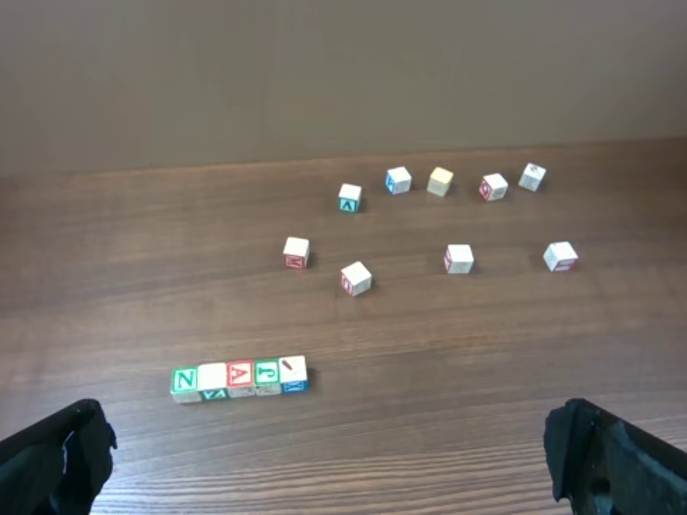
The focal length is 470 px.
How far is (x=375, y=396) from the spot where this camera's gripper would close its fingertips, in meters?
0.464

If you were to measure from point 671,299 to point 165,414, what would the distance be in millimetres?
678

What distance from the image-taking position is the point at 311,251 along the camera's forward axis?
670 mm

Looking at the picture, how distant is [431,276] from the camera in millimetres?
651

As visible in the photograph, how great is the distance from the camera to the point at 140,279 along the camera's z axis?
62.9 centimetres

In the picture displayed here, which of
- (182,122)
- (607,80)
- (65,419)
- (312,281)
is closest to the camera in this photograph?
(65,419)

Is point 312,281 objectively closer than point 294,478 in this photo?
No

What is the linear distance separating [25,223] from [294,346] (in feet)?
1.511

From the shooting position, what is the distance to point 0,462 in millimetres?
66

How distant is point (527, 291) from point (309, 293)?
0.299 meters

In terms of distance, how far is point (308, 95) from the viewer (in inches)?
27.86

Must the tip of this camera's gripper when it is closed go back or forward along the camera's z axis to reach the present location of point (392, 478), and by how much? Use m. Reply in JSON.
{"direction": "forward", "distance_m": 0.390}

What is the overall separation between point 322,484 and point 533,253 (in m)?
0.437

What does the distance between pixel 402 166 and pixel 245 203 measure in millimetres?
257

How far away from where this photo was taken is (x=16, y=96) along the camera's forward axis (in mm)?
647

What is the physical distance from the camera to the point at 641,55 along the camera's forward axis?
734mm

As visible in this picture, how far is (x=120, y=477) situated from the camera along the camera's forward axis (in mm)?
473

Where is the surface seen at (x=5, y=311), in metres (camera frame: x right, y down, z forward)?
(-0.440, 0.070, 0.591)

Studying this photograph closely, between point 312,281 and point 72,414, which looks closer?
point 72,414

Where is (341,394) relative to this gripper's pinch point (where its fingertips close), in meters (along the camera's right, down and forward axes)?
(0.000, 0.125, 0.445)

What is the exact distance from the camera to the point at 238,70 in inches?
26.08

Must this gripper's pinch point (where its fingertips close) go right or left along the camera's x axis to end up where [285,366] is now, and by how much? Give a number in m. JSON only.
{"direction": "left", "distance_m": 0.063}

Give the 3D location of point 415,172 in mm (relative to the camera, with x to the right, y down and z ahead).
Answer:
(122, -144, 787)

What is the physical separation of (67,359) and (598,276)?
2.337 ft

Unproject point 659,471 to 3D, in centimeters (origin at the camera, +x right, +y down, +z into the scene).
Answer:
(4.6, 3.1, 6.8)

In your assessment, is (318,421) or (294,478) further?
(318,421)

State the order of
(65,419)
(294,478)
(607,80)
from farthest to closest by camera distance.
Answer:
1. (607,80)
2. (294,478)
3. (65,419)
